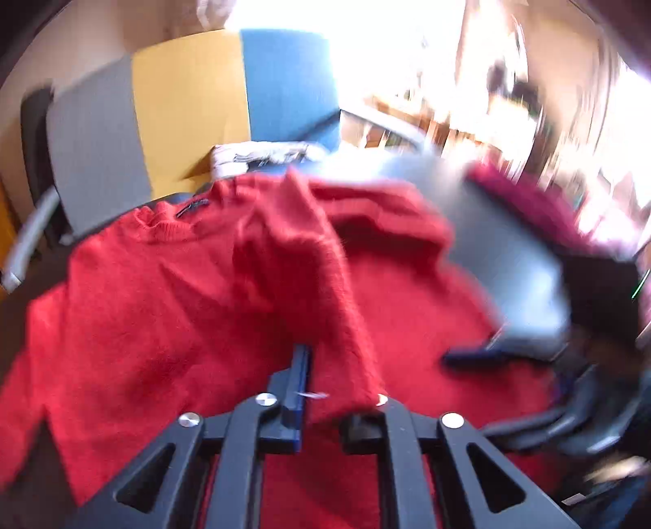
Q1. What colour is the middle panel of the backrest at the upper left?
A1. The middle panel is yellow.

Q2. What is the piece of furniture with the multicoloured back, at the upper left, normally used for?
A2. It is normally used for sitting on.

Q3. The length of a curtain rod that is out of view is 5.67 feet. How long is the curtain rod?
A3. 5.67 feet

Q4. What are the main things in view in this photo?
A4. A sweater, a chair with a panelled back, dark gripper jaws and a blurry, cluttered background are in view.

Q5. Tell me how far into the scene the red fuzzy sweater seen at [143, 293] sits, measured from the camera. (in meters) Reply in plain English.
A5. Roughly 0.192 meters.

